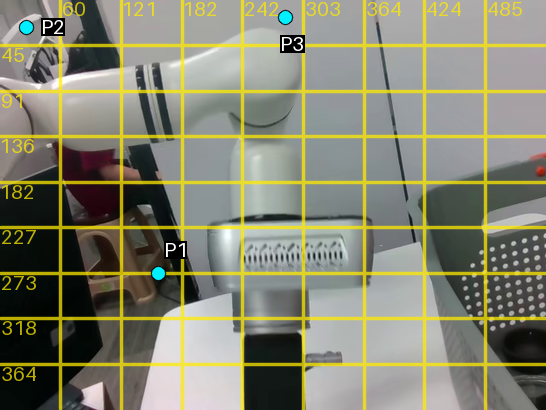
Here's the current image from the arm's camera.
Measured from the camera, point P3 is 0.75 metres away.
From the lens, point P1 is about 2.57 metres away.
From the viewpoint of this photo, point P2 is 3.55 metres away.
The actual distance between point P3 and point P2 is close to 3.42 metres.
